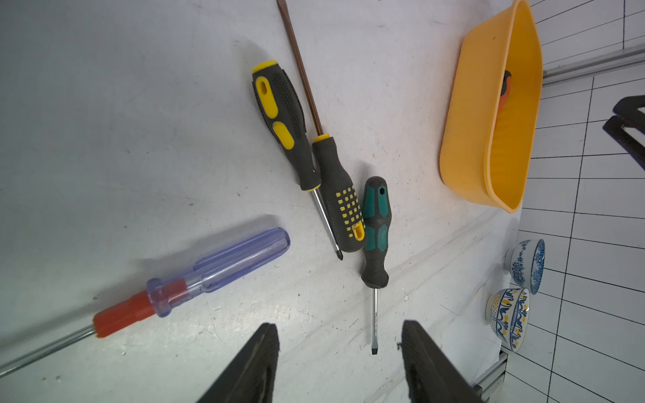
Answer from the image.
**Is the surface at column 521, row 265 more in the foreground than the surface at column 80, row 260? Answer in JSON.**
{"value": false}

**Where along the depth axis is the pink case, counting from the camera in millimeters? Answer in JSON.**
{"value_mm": null}

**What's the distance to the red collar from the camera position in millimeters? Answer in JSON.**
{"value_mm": 112}

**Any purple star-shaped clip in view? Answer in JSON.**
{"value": false}

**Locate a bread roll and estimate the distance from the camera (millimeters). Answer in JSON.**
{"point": null, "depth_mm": null}

